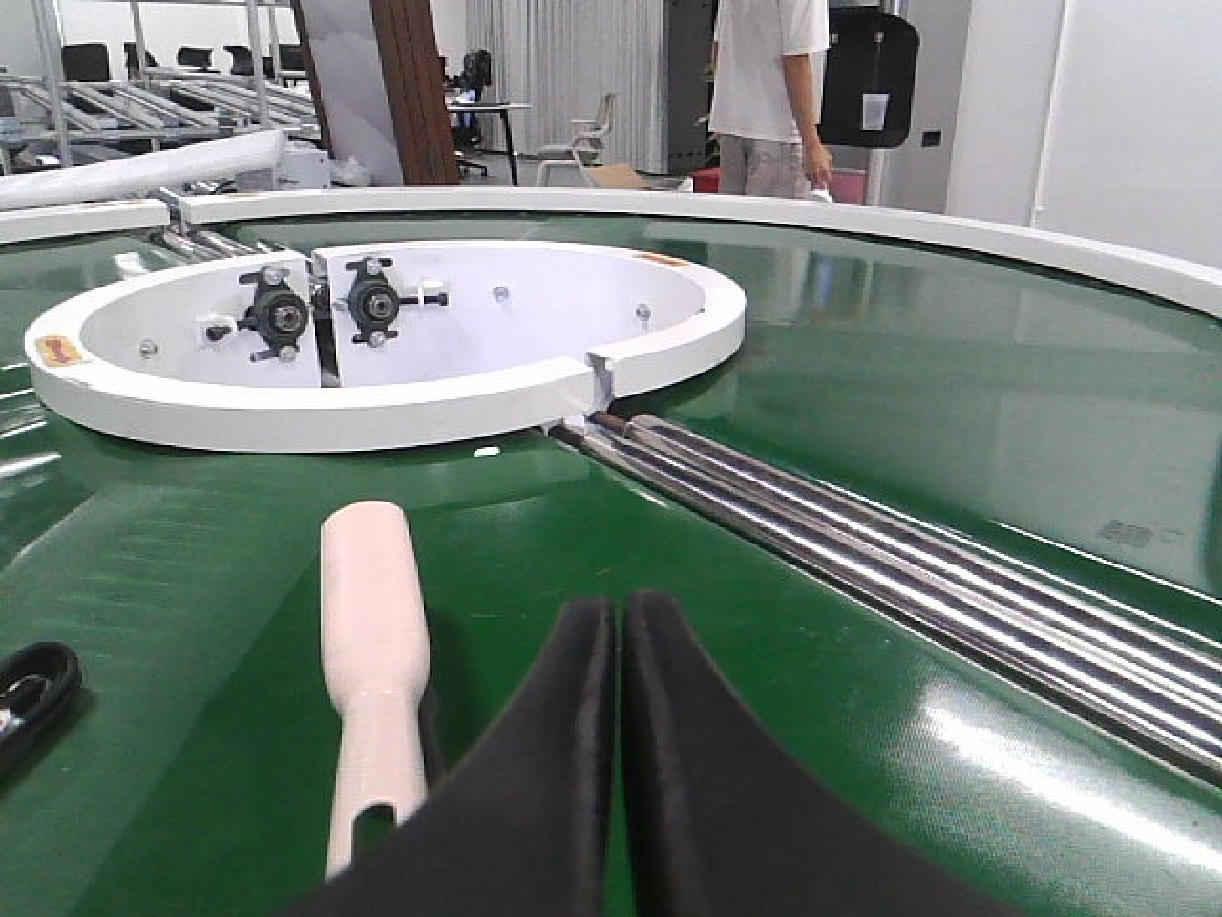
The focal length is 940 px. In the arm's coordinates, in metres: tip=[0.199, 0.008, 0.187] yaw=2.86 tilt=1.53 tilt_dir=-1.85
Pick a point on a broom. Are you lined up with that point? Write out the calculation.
Broom: pixel (373, 648)
Going straight down, the gripper lands: below the image
Error right in the image ~ -0.081 m
Error up in the image ~ 0.174 m
Image right, in the arm's axes = (cos(yaw), sin(yaw)) = (cos(2.86), sin(2.86)) = (-0.961, 0.278)
Image up, in the arm's axes = (-sin(yaw), cos(yaw)) = (-0.278, -0.961)
Move = error right * image right + error up * image up = -0.081 * (-0.961, 0.278) + 0.174 * (-0.278, -0.961) = (0.029, -0.190) m
Goal = tip + move = (0.199, 0.008) + (0.029, -0.190) = (0.228, -0.182) m
Length of the move = sqrt(0.029**2 + (-0.190)**2) = 0.192 m
Lined up (within 0.02 m)? 0.192 >= 0.02, so no
